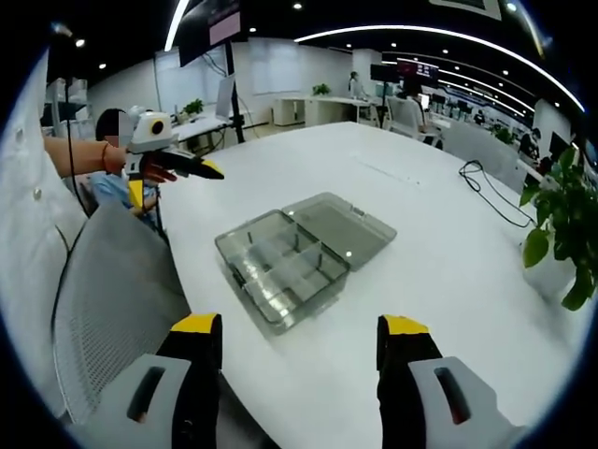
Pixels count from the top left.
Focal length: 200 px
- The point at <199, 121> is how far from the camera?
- 204.0cm
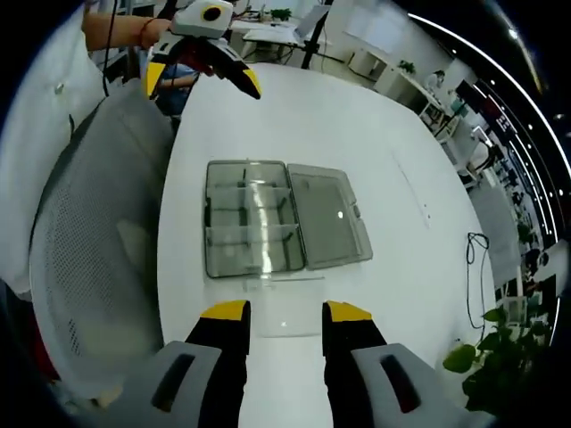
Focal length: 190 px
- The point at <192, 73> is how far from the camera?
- 69.6cm
